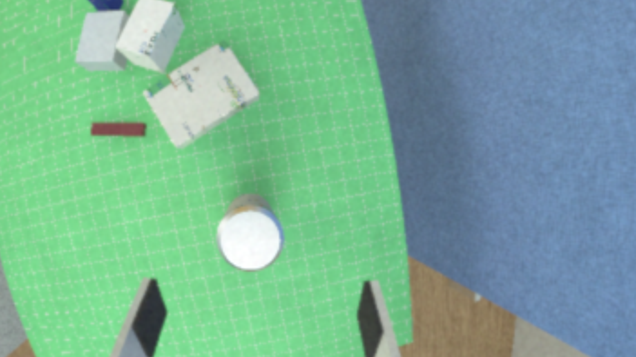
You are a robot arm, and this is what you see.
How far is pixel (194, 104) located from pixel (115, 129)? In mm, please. 104
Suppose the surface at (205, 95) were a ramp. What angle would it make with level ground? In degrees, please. 0
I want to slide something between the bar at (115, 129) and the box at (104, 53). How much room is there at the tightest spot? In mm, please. 66
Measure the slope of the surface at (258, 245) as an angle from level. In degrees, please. 0
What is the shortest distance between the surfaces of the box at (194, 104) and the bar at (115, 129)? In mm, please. 20
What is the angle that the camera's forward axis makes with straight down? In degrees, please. 12
